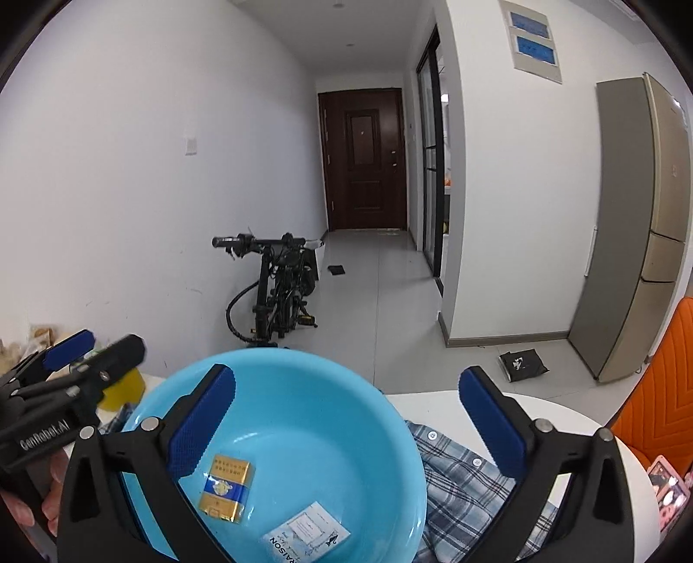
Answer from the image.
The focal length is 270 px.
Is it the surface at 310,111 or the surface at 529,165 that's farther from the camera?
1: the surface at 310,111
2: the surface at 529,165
1
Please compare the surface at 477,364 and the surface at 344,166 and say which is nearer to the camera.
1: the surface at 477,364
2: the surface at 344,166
1
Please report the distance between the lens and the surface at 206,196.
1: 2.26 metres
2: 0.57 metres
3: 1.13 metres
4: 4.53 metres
3
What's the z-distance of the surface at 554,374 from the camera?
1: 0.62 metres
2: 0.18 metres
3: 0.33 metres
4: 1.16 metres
4
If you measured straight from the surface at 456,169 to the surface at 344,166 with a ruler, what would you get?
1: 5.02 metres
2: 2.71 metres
2
